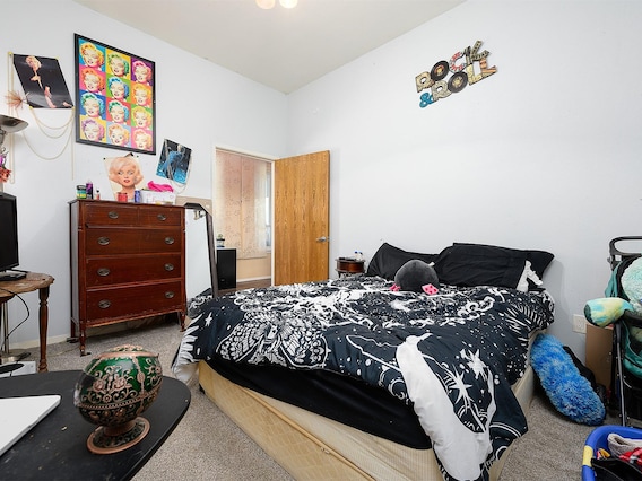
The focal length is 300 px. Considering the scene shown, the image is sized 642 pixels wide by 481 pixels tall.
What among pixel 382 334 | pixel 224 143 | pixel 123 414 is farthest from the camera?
pixel 224 143

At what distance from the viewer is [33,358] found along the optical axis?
235 centimetres

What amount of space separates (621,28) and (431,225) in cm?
181

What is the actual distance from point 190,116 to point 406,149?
8.06ft

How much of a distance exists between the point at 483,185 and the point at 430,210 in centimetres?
51

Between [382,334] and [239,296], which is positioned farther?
[239,296]

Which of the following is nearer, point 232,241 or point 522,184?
point 522,184

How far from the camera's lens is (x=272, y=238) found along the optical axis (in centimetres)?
439

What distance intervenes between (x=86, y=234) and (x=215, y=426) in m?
1.88

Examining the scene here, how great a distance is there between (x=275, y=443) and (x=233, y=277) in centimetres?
338

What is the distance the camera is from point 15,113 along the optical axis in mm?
2511

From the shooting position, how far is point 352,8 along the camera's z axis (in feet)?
8.90

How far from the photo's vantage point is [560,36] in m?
2.17

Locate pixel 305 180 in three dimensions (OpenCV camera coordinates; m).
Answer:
(-0.19, -0.79, 3.94)

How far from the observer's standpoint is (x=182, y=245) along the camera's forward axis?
2993 millimetres

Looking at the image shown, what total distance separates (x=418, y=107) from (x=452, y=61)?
1.53 ft

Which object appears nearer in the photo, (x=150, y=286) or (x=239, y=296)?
(x=239, y=296)

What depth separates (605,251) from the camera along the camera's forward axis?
2.03 meters

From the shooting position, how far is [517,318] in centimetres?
160

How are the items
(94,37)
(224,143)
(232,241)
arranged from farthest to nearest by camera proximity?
(232,241), (224,143), (94,37)

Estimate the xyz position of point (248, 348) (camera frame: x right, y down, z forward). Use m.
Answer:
(-0.33, 0.49, 1.37)

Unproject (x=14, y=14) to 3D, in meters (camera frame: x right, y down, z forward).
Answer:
(-2.47, -1.82, 2.47)

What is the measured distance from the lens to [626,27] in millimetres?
1923
